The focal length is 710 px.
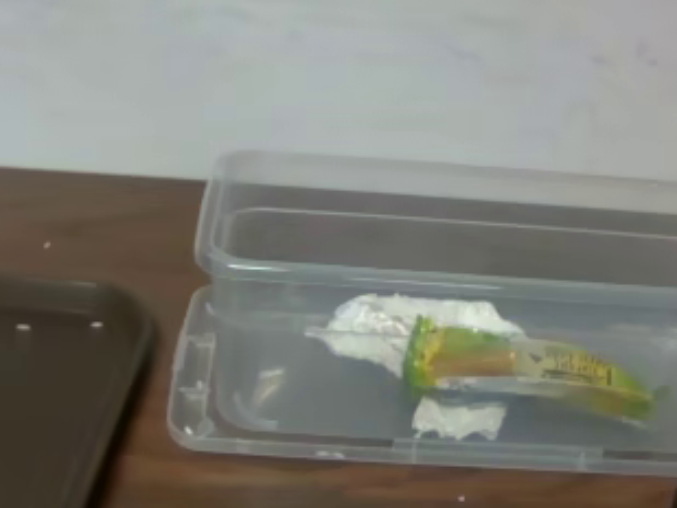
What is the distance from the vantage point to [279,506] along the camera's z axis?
30.7 cm

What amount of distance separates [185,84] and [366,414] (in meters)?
0.322

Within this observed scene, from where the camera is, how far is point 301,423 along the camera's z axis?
0.350m

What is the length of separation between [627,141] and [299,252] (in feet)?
1.101

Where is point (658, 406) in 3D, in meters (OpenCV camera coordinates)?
(0.167, 0.080, 0.376)

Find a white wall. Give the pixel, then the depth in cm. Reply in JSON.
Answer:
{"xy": [261, 5], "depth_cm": 53.4}

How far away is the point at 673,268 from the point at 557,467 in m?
0.162

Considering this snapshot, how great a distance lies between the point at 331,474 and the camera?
329 mm

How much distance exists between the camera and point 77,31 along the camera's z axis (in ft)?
1.752

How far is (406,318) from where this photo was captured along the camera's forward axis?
33.5 cm

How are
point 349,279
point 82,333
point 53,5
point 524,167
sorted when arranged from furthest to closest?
point 524,167 → point 53,5 → point 82,333 → point 349,279

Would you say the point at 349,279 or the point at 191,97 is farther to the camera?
the point at 191,97

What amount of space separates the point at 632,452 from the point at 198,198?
1.207 ft

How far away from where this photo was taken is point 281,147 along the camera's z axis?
58.8cm

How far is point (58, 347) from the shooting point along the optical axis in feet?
1.257

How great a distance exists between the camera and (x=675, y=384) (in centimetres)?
38.5

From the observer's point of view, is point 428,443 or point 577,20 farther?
point 577,20

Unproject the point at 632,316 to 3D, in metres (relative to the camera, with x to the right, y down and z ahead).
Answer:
(0.142, 0.031, 0.351)
